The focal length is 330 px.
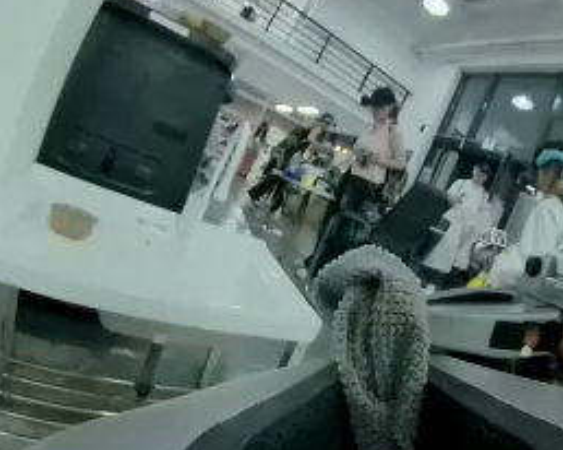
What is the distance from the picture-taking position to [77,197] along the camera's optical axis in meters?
0.830

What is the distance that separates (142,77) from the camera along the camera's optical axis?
1007 mm

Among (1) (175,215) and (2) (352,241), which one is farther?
(2) (352,241)

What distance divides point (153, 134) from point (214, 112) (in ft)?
0.710

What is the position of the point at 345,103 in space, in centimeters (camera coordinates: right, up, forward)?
(121.9, 242.9, 624.0)

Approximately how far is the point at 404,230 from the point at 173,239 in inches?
54.72

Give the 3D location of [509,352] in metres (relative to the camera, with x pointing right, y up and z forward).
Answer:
(0.146, -0.090, 0.180)

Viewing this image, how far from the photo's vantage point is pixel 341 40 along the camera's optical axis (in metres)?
5.821

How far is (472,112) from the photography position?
5.354 meters

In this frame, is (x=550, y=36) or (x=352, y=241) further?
(x=550, y=36)

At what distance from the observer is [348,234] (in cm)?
214.1

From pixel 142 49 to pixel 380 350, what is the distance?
1.165 meters

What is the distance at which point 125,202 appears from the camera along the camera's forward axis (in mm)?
927

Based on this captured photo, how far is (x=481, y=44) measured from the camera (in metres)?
4.786

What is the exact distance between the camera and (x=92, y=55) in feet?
3.095

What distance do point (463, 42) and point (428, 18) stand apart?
852 mm

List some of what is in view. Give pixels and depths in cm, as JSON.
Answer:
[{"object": "grey cloth", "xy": [378, 341], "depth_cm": 9.2}]

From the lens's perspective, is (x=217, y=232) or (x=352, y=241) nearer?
(x=217, y=232)
